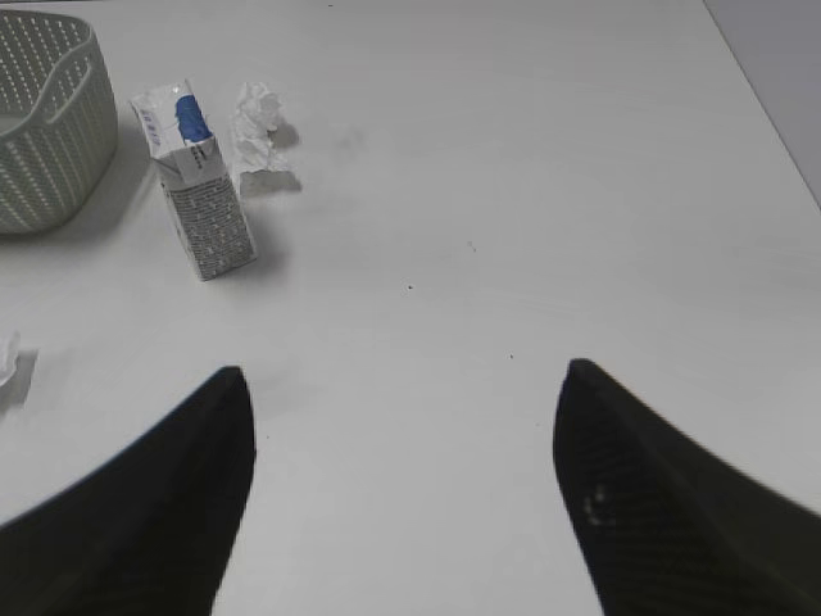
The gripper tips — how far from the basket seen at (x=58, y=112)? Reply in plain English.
About 14.5 in from the basket.

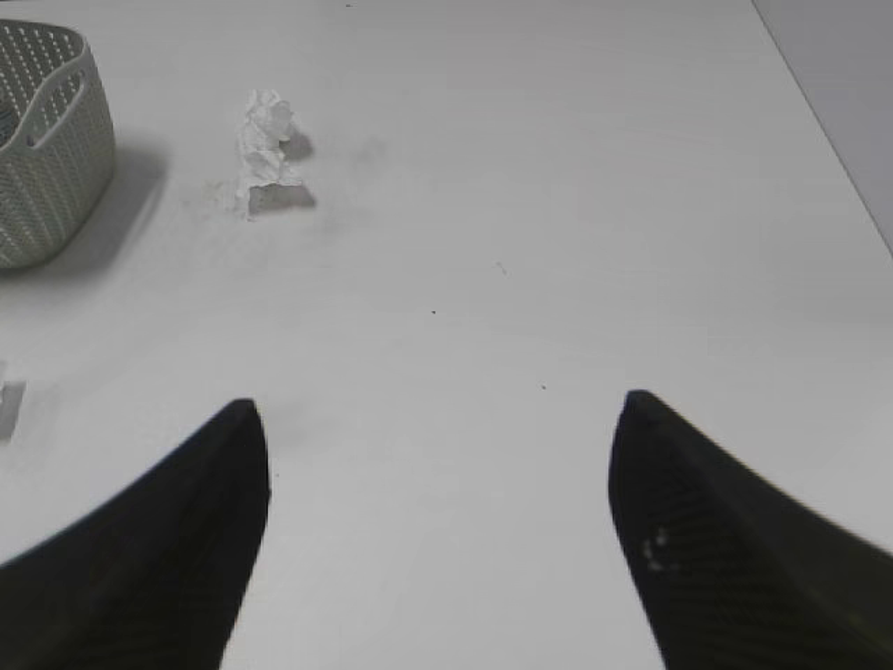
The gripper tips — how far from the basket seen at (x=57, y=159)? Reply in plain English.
About 14.7 in from the basket.

